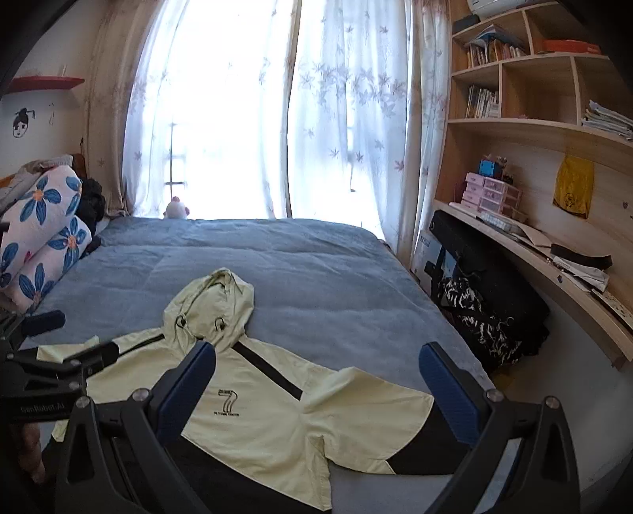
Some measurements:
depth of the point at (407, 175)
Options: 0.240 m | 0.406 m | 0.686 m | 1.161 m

1.161 m

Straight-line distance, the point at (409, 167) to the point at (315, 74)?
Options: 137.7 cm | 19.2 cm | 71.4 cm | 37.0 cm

71.4 cm

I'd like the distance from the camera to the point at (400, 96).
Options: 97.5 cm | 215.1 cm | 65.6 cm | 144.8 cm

97.5 cm

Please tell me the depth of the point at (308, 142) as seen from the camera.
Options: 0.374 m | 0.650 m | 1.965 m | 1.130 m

1.130 m

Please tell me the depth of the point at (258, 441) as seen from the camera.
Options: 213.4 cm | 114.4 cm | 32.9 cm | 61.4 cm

32.9 cm

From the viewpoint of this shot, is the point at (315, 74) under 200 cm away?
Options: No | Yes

Yes

